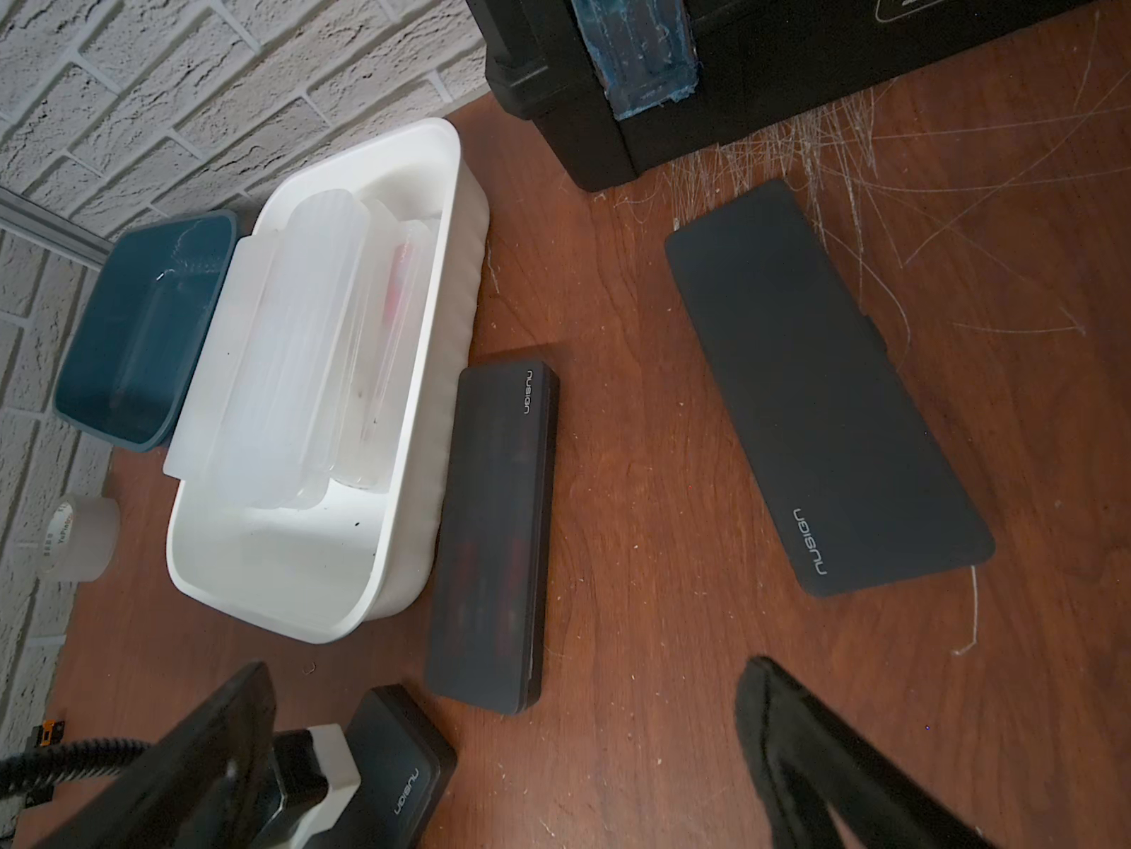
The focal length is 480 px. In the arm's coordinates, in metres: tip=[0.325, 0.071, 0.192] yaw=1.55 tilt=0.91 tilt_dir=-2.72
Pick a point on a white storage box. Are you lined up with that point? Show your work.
White storage box: at (266, 603)
Where the gripper would land if lowered straight down: (682, 633)
Offset right in the picture ≈ -0.268 m
Offset up in the picture ≈ 0.010 m
Picture right, in the arm's axes = (cos(yaw), sin(yaw)) = (cos(1.55), sin(1.55)) = (0.021, 1.000)
Picture up, in the arm's axes = (-sin(yaw), cos(yaw)) = (-1.000, 0.021)
Move = offset right × picture right + offset up × picture up = -0.268 × (0.021, 1.000) + 0.010 × (-1.000, 0.021) = (-0.016, -0.268) m
New position = tip + move = (0.325, 0.071) + (-0.016, -0.268) = (0.309, -0.197) m
Length of the move = √((-0.016)² + (-0.268)²) = 0.268 m
Lined up (within 0.02 m)? 0.268 ≥ 0.02, so no
